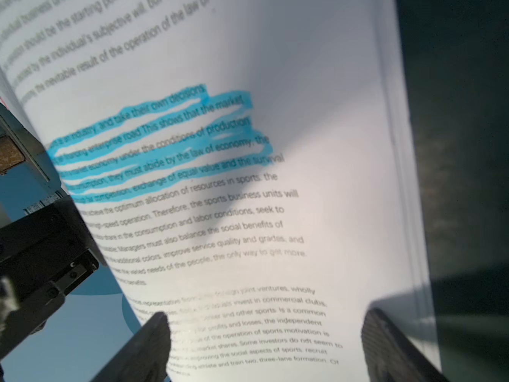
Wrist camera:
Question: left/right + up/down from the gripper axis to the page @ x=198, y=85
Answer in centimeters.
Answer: 2.0 cm to the left, then 7.7 cm up

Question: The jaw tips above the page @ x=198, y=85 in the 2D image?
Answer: no

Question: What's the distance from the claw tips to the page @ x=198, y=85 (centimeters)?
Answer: 8.2 cm

